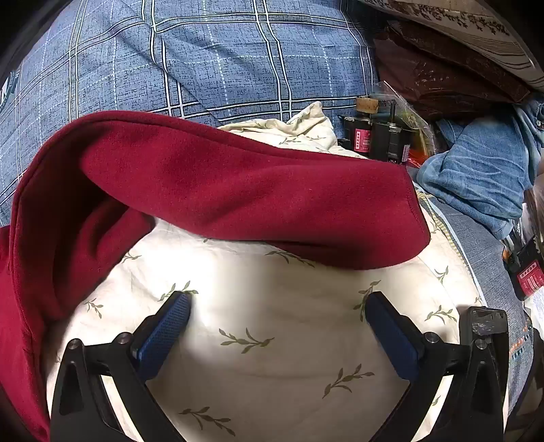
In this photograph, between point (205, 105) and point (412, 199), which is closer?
point (412, 199)

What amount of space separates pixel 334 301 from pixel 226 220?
0.239 feet

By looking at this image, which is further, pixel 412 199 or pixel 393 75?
pixel 393 75

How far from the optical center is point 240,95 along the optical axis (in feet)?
0.728

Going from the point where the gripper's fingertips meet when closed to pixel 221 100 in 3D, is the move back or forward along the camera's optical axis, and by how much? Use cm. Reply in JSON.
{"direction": "forward", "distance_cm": 8.7}

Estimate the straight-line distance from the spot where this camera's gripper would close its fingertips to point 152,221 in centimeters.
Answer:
10.6

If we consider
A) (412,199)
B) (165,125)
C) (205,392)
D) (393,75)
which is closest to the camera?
(205,392)

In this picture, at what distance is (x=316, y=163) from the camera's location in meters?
0.120

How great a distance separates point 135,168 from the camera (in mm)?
95

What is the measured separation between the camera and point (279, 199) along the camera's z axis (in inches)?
4.36

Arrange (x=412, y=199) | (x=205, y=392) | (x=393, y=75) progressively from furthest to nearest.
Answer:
(x=393, y=75)
(x=412, y=199)
(x=205, y=392)

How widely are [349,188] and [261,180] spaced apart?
5.1cm

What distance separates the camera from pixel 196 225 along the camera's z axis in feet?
0.374

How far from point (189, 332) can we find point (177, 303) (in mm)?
17

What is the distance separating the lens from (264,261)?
0.393 ft

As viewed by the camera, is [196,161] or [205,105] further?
[205,105]

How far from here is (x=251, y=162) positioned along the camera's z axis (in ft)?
0.377

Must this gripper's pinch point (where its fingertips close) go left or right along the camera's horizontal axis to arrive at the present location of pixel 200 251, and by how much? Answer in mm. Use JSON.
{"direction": "left", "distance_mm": 48}

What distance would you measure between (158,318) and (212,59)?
0.896ft

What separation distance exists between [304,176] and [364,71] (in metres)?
0.302

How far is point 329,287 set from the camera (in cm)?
10.8

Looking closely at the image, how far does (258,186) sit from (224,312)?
0.068 m

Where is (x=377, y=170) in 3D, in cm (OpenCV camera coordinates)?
(6.6, -4.0, 12.0)

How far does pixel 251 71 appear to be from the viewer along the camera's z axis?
0.209 metres

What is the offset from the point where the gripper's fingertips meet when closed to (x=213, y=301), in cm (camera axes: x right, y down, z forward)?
(-3.4, 0.1, -2.6)

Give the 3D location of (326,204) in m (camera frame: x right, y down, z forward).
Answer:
(0.028, -0.015, 0.112)

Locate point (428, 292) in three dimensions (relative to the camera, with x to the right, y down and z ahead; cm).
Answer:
(9.5, 3.8, 10.0)
